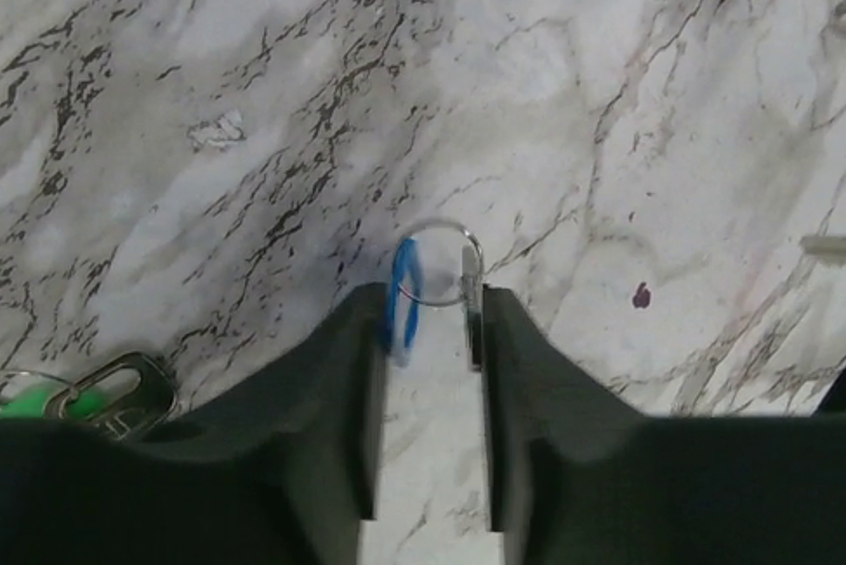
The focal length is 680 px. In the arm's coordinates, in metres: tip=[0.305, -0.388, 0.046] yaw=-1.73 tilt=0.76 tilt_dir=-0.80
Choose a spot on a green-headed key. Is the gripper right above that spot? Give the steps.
Green-headed key: at (35, 398)
Going straight down, the gripper lands at: (390, 269)
Error right in the image ≈ -0.079 m
Error up in the image ≈ -0.015 m
Image right, in the arm's axes = (cos(yaw), sin(yaw)) = (cos(-1.73), sin(-1.73)) = (-0.159, -0.987)
Image up, in the arm's axes = (-sin(yaw), cos(yaw)) = (0.987, -0.159)
Move = error right × image right + error up × image up = -0.079 × (-0.159, -0.987) + (-0.015) × (0.987, -0.159) = (-0.002, 0.080) m
Target = tip + move = (0.305, -0.388) + (-0.002, 0.080) = (0.303, -0.308) m
Distance to move = √((-0.002)² + 0.080²) = 0.080 m
Lined up (within 0.02 m)? 0.080 ≥ 0.02, so no
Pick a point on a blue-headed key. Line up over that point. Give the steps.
Blue-headed key: at (405, 296)
Going straight down, the gripper lands at: (390, 269)
Error right in the image ≈ 0.005 m
Error up in the image ≈ -0.009 m
Image right, in the arm's axes = (cos(yaw), sin(yaw)) = (cos(-1.73), sin(-1.73)) = (-0.159, -0.987)
Image up, in the arm's axes = (-sin(yaw), cos(yaw)) = (0.987, -0.159)
Move = error right × image right + error up × image up = 0.005 × (-0.159, -0.987) + (-0.009) × (0.987, -0.159) = (-0.010, -0.004) m
Target = tip + move = (0.305, -0.388) + (-0.010, -0.004) = (0.295, -0.392) m
Distance to move = √((-0.010)² + (-0.004)²) = 0.011 m
Lined up before moving (within 0.02 m)? 0.011 < 0.02, so yes
